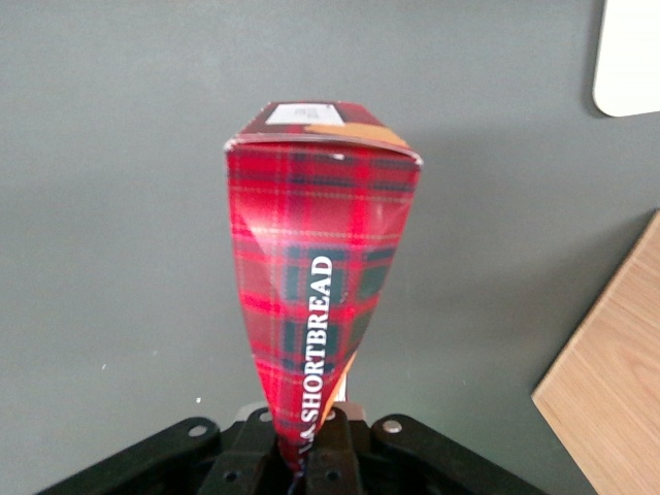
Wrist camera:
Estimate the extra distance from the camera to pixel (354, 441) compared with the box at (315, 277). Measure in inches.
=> 1.1 in
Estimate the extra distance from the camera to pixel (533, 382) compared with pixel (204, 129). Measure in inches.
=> 7.7 in
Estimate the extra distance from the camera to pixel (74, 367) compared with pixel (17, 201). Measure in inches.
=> 4.3 in
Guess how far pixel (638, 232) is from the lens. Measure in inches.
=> 21.8 in
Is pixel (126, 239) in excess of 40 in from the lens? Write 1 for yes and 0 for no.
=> 0
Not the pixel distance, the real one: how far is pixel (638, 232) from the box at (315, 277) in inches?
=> 25.2 in
